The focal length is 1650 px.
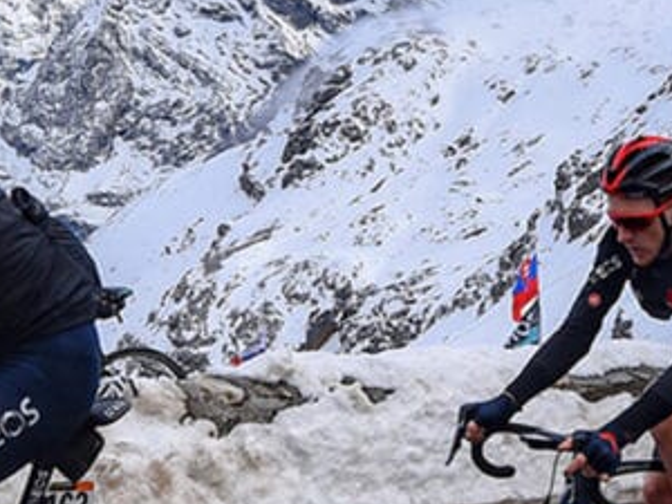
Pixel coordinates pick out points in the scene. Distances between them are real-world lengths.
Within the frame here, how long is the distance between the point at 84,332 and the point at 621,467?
1.97 m

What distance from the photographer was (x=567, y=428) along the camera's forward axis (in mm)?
10968

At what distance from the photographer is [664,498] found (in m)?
5.57

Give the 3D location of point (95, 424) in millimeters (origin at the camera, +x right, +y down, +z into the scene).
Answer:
(-599, 429, 4045)

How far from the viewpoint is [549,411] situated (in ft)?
36.0

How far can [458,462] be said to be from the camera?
33.3ft

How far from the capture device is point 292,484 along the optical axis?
9.37m

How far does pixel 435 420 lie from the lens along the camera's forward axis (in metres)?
10.1

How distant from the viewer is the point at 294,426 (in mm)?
9530

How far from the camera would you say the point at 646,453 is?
1126 centimetres

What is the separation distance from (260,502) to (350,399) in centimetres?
99

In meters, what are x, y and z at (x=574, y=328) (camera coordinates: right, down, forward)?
(0.81, 0.26, 5.72)

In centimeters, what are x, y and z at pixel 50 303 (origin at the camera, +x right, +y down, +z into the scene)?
(-69, 12, 394)

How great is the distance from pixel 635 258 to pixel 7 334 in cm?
241

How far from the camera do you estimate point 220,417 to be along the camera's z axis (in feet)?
30.5
